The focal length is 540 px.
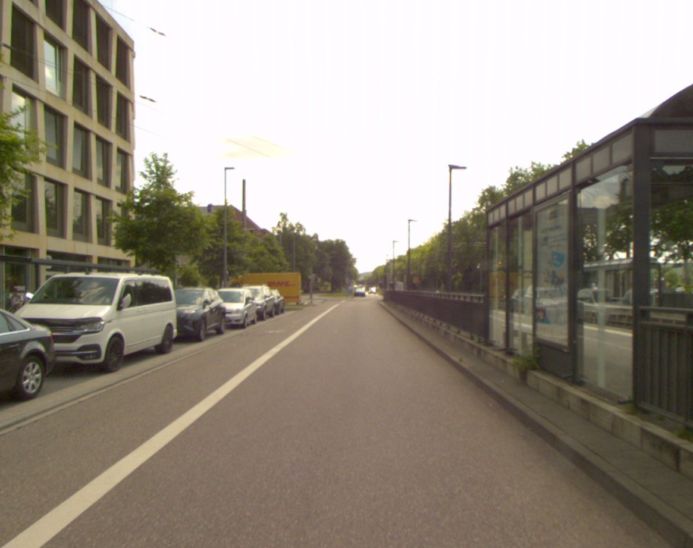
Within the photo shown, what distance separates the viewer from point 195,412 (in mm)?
7549

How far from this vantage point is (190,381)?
1016 centimetres

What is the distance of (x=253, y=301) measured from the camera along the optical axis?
2275cm

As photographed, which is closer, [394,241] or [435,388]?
[435,388]

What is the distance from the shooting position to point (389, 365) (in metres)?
11.2

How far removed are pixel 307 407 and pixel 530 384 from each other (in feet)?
9.97

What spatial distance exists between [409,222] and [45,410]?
21953 mm

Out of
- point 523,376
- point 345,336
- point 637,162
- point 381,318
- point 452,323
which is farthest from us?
point 381,318

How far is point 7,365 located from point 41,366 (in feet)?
2.74

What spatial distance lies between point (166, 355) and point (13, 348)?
578 cm

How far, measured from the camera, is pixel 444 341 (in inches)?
555

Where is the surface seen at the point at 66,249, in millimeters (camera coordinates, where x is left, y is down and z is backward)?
(15053, -1303, -29231)

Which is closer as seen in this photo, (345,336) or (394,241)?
(345,336)

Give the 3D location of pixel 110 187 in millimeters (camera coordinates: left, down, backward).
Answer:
(15265, -5520, -35309)

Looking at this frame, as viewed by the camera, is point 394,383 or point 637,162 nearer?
point 637,162

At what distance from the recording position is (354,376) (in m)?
9.86

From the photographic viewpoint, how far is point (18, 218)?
1006 inches

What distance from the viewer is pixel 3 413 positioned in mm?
7540

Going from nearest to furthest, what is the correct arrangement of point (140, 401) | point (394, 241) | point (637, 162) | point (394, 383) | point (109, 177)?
point (637, 162), point (140, 401), point (394, 383), point (109, 177), point (394, 241)

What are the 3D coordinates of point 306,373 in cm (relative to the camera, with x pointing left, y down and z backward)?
(79, 197, -1062)

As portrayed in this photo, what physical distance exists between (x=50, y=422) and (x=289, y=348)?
8.11 metres

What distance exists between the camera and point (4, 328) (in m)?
7.55

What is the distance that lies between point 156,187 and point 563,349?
22.5 meters
